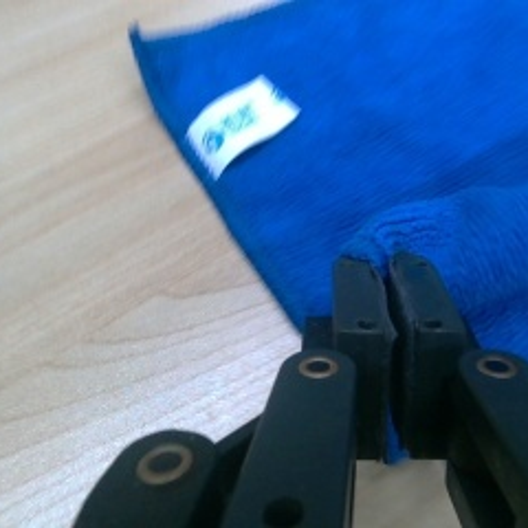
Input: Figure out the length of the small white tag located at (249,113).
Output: 0.04 metres
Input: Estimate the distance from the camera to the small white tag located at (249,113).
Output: 0.16 metres
